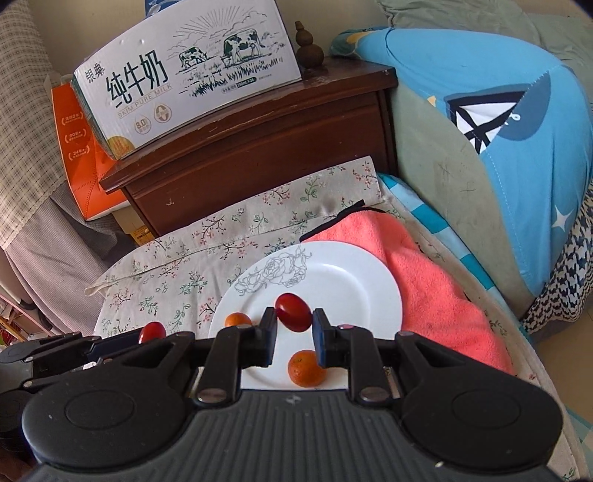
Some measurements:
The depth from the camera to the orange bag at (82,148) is 44.8 centimetres.
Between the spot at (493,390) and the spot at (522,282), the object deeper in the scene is the spot at (522,282).
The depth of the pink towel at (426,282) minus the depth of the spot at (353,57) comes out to -18.7 centimetres.
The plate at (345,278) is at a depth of 28.8 centimetres.
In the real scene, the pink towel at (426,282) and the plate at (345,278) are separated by 8.6 centimetres, point to point.
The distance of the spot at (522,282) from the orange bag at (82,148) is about 78.0 centimetres.
